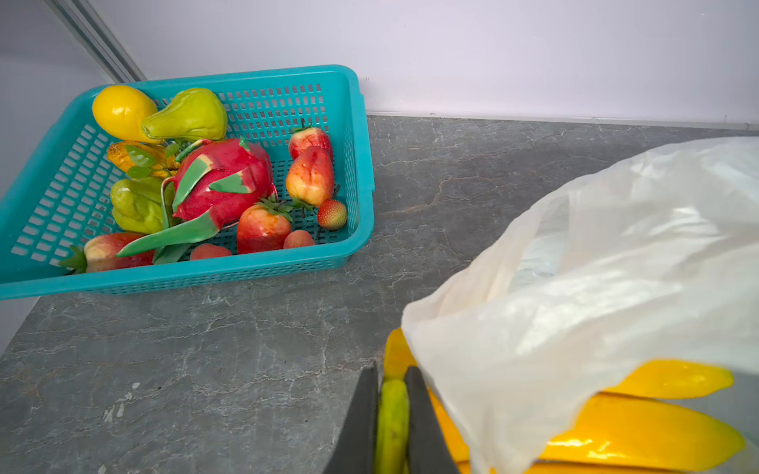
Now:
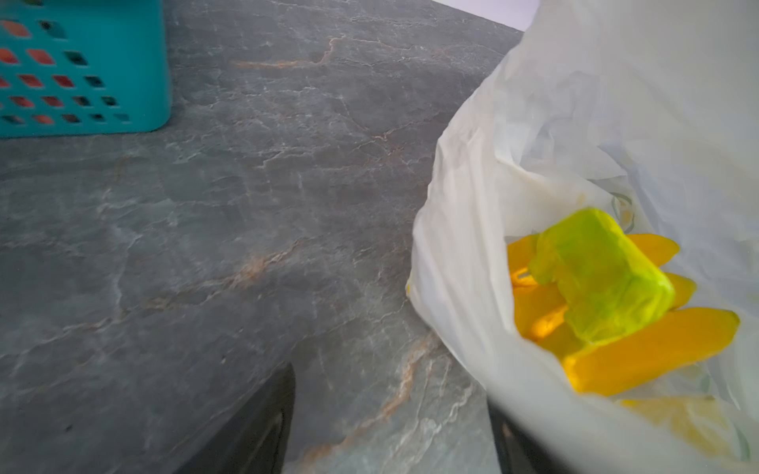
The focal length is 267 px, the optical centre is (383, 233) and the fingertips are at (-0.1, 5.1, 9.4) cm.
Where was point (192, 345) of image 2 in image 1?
[352, 393]
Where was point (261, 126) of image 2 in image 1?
[392, 258]
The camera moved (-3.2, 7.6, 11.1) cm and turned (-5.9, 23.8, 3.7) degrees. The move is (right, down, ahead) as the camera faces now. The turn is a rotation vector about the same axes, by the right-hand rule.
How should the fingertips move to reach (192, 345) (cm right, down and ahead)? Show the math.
Same point in image 1: (352, 393)
Lens distortion: small
Corrected for the turn = (352, 393) rotated by (5.9, -23.8, -3.7) degrees = (243, 382)
Shift in x = 243 - 192 = 51 px
Pixels from centre = 243 - 383 = -140 px
Depth = (focal length · move right - pixels from centre · move ahead) / shift = (267 · (-3.2) - (-140) · 11.1) / 51 = (-854.4 - (-1554)) / 51 = 699.6 / 51 = 13.7 cm
Right of the camera ≈ -9.9 cm
Down from the camera ≈ 5.3 cm
From the fingertips = (right, down, depth) - fingertips = (-9.9, 5.3, 13.7) - (-0.1, 5.1, 9.4) = (-9.8, 0.2, 4.3) cm
Would closing now pinch that exact spot? no
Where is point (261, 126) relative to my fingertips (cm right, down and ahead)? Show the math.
Same point in image 1: (392, 258)
Lens distortion: small, but non-square pixels can throw off triangulation
Depth by eye ≈ 20.4 cm
Right of the camera ≈ -9.4 cm
Down from the camera ≈ -7.6 cm
From the fingertips = (right, down, depth) - fingertips = (-9.4, -7.6, 20.4) - (-0.1, 5.1, 9.4) = (-9.3, -12.7, 11.0) cm
Would closing now pinch that exact spot? no
